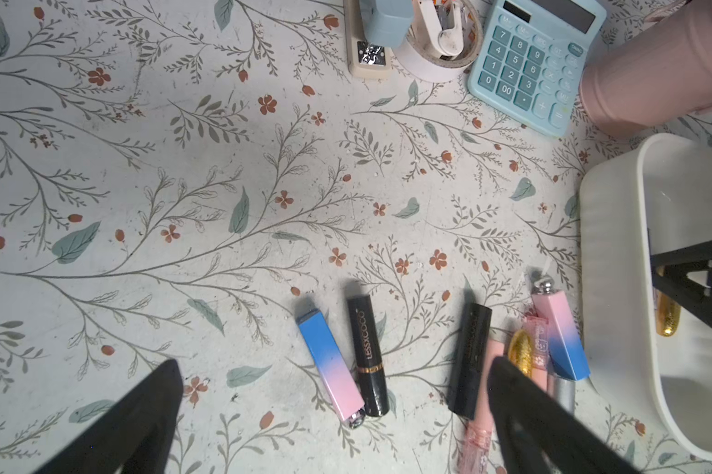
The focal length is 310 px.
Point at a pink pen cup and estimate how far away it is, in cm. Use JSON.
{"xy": [676, 71], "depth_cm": 27.7}
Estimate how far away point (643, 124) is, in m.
0.33
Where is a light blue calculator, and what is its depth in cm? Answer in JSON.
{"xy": [545, 20], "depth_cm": 32.8}
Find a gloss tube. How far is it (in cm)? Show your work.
Pixel: (333, 372)
Endpoints: (306, 313), (358, 426)
Apparent span = sqrt((358 - 306)^2 + (426 - 313)^2) = 124 px
Actual span ≈ 8.3 cm
Depth = focal length * actual span / apparent span = 310 * 8.3 / 124 = 20.8 cm
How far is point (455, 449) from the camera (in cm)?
24.5
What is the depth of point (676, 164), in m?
0.31
